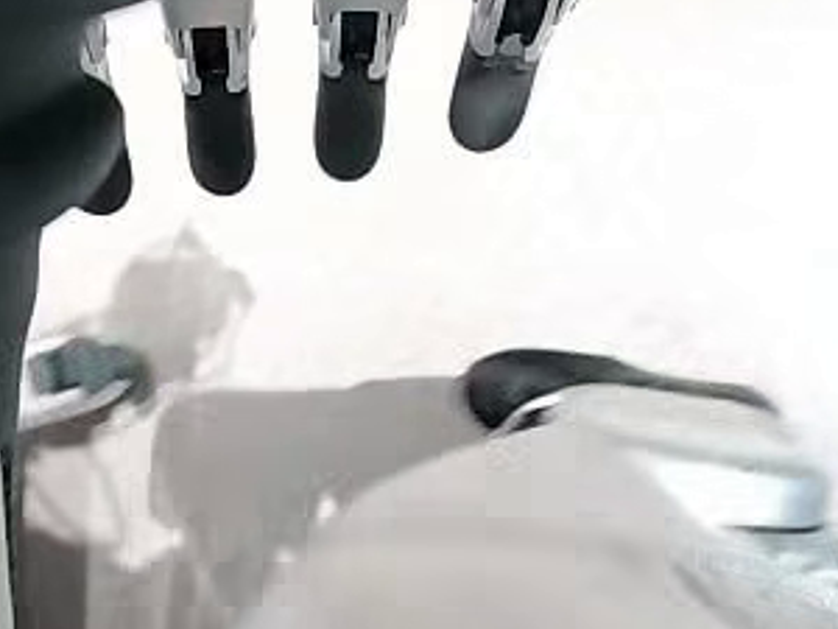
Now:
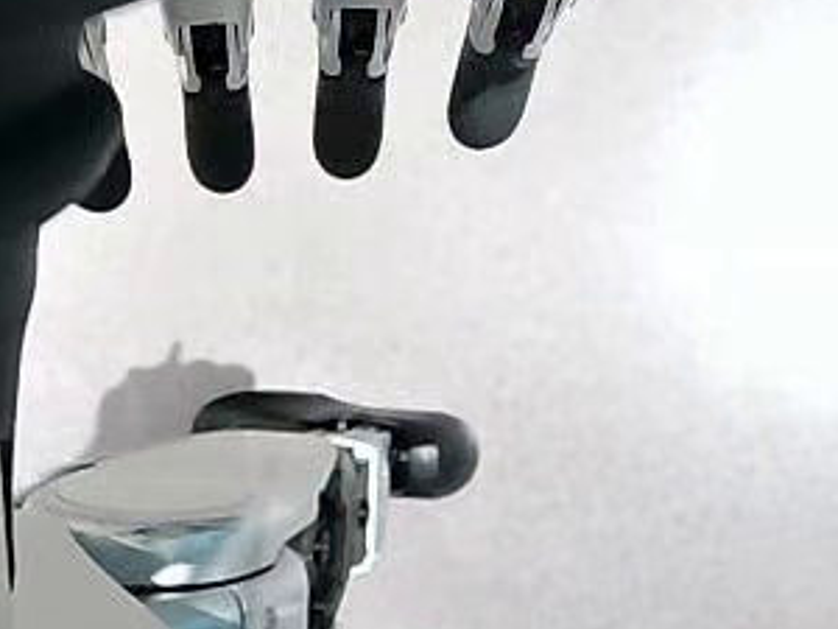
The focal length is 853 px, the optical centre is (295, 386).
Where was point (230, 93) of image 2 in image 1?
on the gripper
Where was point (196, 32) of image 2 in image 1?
on the gripper
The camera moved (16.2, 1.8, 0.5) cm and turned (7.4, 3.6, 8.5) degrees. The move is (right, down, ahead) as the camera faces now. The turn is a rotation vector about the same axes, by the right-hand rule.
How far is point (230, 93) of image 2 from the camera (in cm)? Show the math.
Match in image 1: it moves with the camera, so can't triangulate
Depth: about 15.4 cm
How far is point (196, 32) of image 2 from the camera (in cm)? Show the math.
Match in image 1: it moves with the camera, so can't triangulate
Depth: about 14.3 cm
